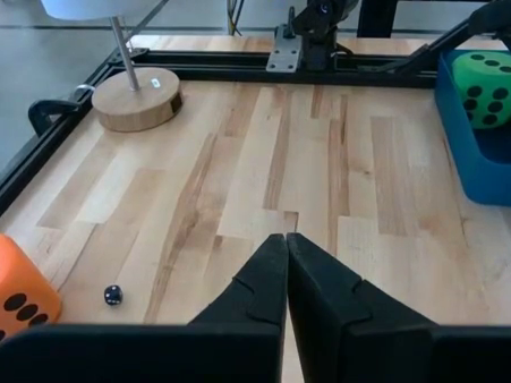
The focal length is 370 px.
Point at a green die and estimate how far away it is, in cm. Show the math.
Location: (490, 77)
Opposite edges: (479, 51), (505, 122)
Size in pixels = √((505 − 479)² + (122 − 51)²) = 76 px
Physical size ≈ 10.2 cm
Distance from the camera = focal length × physical size ÷ size in pixels = 370 × 10.2 ÷ 76 = 49.7 cm
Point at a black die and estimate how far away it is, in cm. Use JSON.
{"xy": [111, 294], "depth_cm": 35.1}
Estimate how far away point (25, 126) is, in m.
2.251
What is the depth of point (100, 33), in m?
3.160
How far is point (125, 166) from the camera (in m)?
0.499
